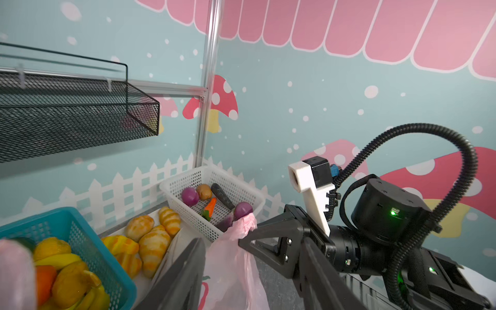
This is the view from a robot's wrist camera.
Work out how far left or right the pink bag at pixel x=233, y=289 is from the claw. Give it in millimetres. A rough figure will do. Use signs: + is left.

23

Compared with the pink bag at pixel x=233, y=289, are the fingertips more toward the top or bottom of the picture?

top

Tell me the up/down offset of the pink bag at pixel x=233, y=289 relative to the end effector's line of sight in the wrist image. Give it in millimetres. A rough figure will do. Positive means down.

176

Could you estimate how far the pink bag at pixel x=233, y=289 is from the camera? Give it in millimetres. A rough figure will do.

234

